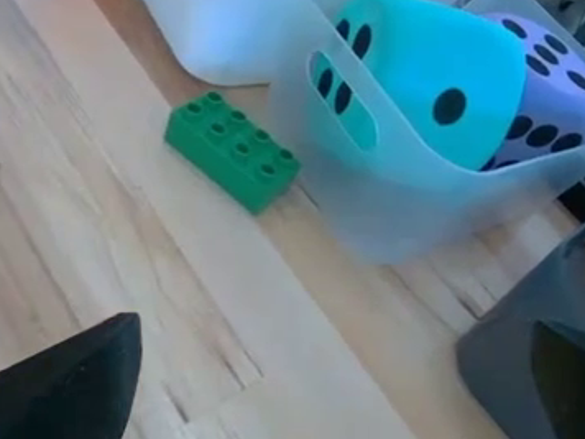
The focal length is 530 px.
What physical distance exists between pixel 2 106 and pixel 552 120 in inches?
10.99

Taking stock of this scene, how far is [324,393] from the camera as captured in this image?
0.223 metres

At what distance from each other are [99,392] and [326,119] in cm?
20.1

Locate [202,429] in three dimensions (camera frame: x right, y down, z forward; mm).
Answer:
(-34, 79, 196)

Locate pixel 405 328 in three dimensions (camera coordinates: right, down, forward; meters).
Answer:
(0.055, 0.053, 0.261)

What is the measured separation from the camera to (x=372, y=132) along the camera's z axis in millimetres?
237

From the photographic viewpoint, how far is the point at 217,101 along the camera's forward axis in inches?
11.06

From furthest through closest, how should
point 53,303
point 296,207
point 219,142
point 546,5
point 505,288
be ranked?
point 546,5 > point 505,288 > point 296,207 > point 219,142 > point 53,303

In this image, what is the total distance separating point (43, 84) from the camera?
0.272 meters

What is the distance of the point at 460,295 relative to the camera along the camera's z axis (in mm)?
289

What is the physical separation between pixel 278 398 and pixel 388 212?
3.92 inches

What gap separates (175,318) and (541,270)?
5.90 inches

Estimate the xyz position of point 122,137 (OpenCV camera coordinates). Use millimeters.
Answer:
(-86, -41, 270)

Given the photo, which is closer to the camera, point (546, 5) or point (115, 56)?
point (115, 56)

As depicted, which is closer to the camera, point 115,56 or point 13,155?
point 13,155

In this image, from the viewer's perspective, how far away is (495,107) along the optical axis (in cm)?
25.5

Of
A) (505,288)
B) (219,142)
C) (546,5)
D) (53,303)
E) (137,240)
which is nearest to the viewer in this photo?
(53,303)

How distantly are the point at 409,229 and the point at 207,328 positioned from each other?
106 mm

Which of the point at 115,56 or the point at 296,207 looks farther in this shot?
the point at 115,56

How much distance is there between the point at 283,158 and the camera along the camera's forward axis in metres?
0.273

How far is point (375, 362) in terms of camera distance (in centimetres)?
24.2

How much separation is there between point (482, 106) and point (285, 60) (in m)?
0.105

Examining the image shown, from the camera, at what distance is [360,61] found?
25.0 cm
